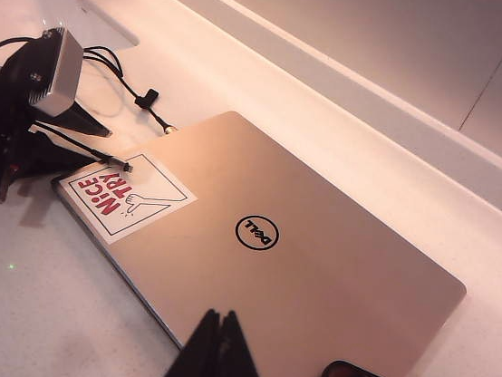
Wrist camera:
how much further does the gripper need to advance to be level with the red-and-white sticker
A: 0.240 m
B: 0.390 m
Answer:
A
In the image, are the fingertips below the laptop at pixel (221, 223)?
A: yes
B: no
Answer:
A
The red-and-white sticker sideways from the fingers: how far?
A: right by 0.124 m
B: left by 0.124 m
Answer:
B
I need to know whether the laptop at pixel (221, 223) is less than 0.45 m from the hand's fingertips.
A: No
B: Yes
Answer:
B
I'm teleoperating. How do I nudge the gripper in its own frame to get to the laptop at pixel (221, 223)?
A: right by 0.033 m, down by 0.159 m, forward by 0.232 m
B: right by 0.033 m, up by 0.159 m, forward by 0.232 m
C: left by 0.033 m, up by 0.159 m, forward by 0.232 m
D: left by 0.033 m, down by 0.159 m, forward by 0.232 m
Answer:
D
